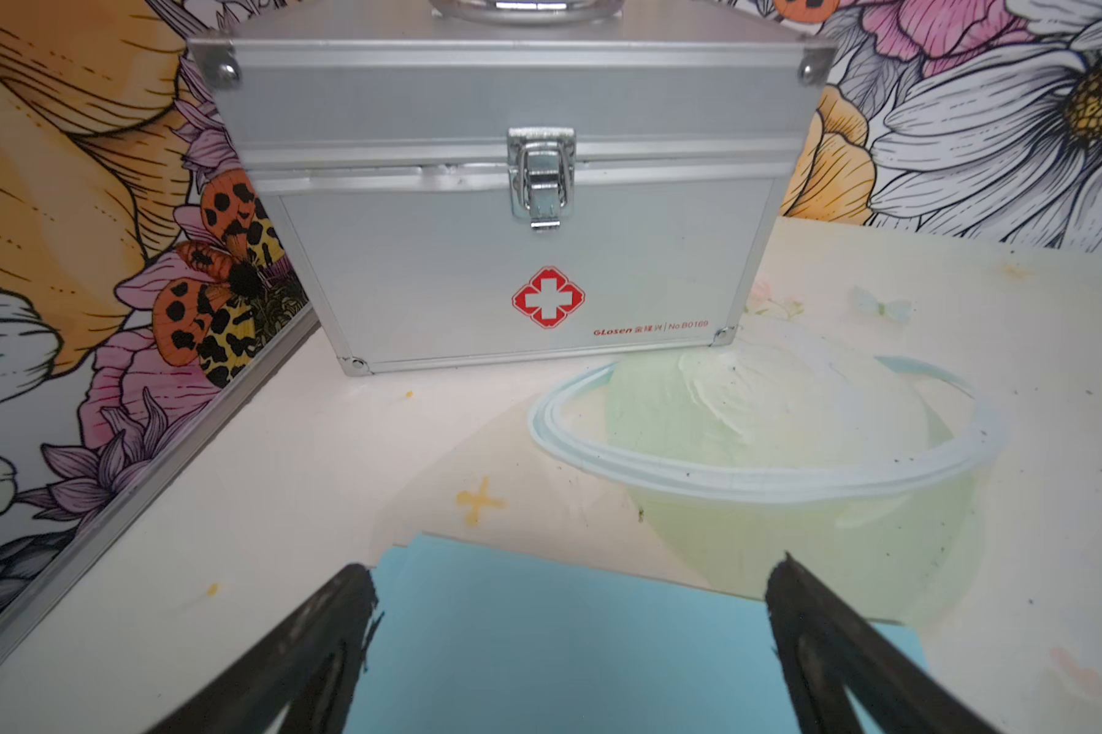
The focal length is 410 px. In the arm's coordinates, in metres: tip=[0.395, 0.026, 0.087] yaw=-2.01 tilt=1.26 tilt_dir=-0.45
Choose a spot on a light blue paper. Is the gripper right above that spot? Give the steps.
Light blue paper: at (561, 637)
Where the gripper would land: (572, 668)
Gap right in the image ≈ -0.004 m
Gap up in the image ≈ 0.009 m
Image right, in the arm's axes = (cos(yaw), sin(yaw)) = (cos(-2.01), sin(-2.01)) = (-0.425, -0.905)
Image up, in the arm's axes = (-sin(yaw), cos(yaw)) = (0.905, -0.425)
Move = gap right × image right + gap up × image up = -0.004 × (-0.425, -0.905) + 0.009 × (0.905, -0.425) = (0.010, 0.000) m
New position = tip + move = (0.395, 0.026) + (0.010, 0.000) = (0.405, 0.026) m
Distance to move = √(0.010² + 0.000²) = 0.010 m
Lined up (within 0.02 m)? 0.010 < 0.02, so yes
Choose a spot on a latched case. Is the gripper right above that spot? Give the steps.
Latched case: at (510, 267)
Where the gripper would land: (572, 668)
Gap right in the image ≈ -0.032 m
Gap up in the image ≈ 0.144 m
Image right, in the arm's axes = (cos(yaw), sin(yaw)) = (cos(-2.01), sin(-2.01)) = (-0.425, -0.905)
Image up, in the arm's axes = (-sin(yaw), cos(yaw)) = (0.905, -0.425)
Move = gap right × image right + gap up × image up = -0.032 × (-0.425, -0.905) + 0.144 × (0.905, -0.425) = (0.144, -0.032) m
New position = tip + move = (0.395, 0.026) + (0.144, -0.032) = (0.539, -0.006) m
Distance to move = √(0.144² + (-0.032)²) = 0.148 m
Lined up (within 0.02 m)? 0.148 ≥ 0.02, so no
